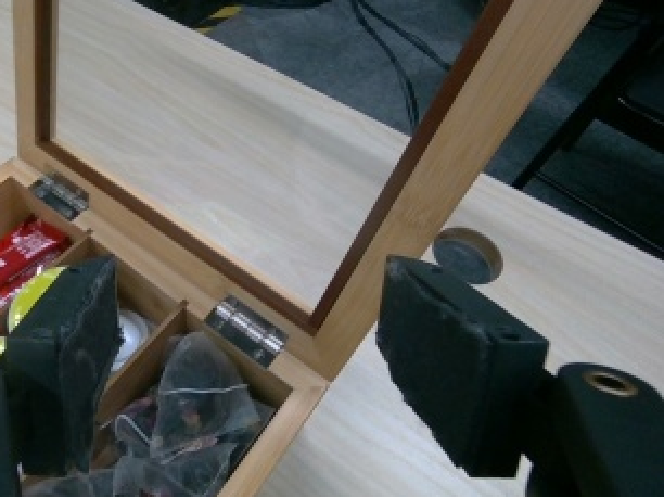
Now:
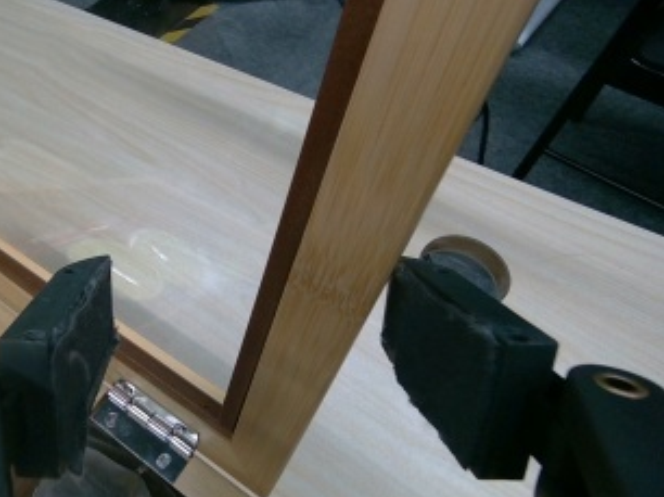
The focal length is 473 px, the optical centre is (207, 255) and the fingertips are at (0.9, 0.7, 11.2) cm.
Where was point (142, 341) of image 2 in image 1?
[251, 269]
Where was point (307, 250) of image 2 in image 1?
[404, 196]
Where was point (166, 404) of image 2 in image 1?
[264, 314]
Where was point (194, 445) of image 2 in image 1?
[281, 345]
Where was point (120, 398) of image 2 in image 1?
[225, 311]
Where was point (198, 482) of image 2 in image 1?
[284, 368]
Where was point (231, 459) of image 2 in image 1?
[311, 351]
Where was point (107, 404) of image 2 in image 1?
[215, 316]
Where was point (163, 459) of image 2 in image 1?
[258, 353]
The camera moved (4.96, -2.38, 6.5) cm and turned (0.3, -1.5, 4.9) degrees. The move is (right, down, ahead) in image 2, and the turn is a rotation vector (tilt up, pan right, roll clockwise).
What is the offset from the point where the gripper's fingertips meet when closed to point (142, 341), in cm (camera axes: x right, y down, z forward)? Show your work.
In image 1: (251, 269)
Lens distortion: small
With the camera's turn undone = (251, 269) rotated by (-0.3, 1.5, -4.9) degrees = (265, 267)
Shift in x = 265 − 142 = 123 px
Pixels from centre = 265 − 207 = 58 px
Depth = (focal length × move right − pixels from centre × move ahead) / shift = (473 × 4.96 − 58 × 6.5) / 123 = (2346.08 − 377) / 123 = 1969.08 / 123 = 16.0 cm
Right of the camera = (x − centre x) × depth / focal length = (142 − 207) × 16.0 / 473 = -2.2 cm
Down from the camera = (y − centre y) × depth / focal length = (341 − 255) × 16.0 / 473 = 2.9 cm
Offset = (right, down, depth) − fingertips = (-2.2, 2.9, 16.0) − (0.9, 0.7, 11.2) = (-3.1, 2.2, 4.8) cm
Between the fingers? no
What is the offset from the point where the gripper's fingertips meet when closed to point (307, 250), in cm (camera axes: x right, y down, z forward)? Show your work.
In image 1: (404, 196)
Lens distortion: small
With the camera's turn undone = (404, 196) rotated by (-0.3, 1.5, -4.9) degrees = (413, 181)
Shift in x = 413 − 307 = 106 px
Pixels from centre = 413 − 207 = 206 px
Depth = (focal length × move right − pixels from centre × move ahead) / shift = (473 × 4.96 − 206 × 6.5) / 106 = (2346.08 − 1339) / 106 = 1007.08 / 106 = 9.5 cm
Right of the camera = (x − centre x) × depth / focal length = (307 − 207) × 9.5 / 473 = 2.0 cm
Down from the camera = (y − centre y) × depth / focal length = (250 − 255) × 9.5 / 473 = -0.1 cm
Offset = (right, down, depth) − fingertips = (2.0, -0.1, 9.5) − (0.9, 0.7, 11.2) = (1.1, -0.8, -1.7) cm
Between the fingers? maybe
